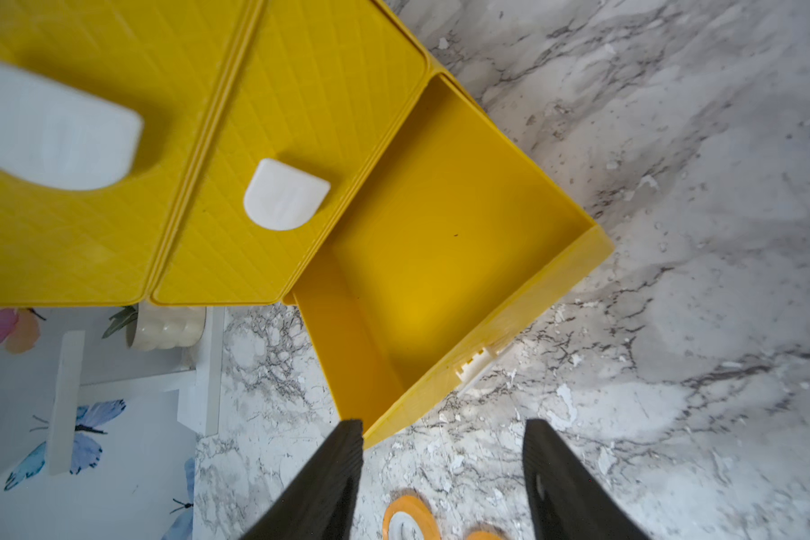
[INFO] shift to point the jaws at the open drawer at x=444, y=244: Right by 0.006 meters, up by 0.002 meters.
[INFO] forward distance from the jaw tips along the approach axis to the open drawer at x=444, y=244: 0.147 meters.
